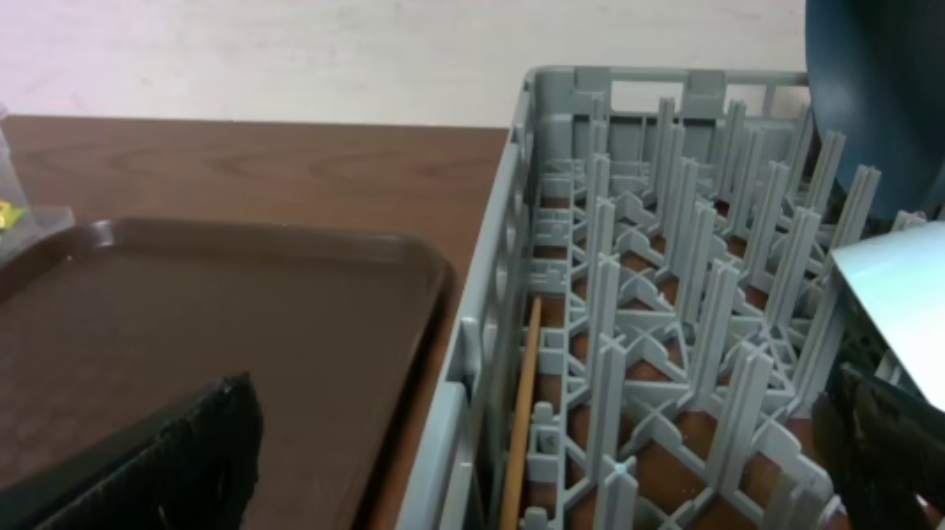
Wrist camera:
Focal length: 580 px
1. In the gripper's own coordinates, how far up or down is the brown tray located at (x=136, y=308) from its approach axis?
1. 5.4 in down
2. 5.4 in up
1
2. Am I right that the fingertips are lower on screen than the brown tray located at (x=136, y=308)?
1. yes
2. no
1
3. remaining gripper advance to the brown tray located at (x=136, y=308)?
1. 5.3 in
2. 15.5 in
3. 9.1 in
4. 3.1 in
3
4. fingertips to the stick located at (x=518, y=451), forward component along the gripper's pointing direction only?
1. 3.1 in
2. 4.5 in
2
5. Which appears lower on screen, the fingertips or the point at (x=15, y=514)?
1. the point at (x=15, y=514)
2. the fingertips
1
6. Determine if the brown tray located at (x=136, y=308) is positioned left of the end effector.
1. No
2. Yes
2
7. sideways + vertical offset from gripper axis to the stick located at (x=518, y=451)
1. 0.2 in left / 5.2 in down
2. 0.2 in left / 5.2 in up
1
